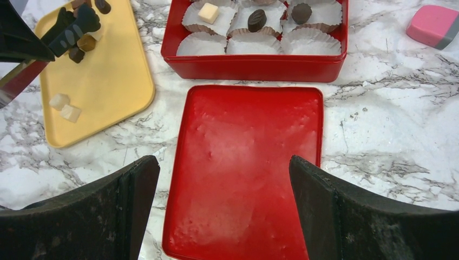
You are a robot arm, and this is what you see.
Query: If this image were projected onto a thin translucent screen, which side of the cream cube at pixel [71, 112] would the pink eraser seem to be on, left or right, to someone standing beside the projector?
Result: Right.
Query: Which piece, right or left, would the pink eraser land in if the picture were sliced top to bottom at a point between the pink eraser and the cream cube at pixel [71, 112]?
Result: Right.
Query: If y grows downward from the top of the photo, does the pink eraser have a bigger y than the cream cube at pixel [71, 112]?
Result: No.
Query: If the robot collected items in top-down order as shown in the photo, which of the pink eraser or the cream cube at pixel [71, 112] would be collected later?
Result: The cream cube.
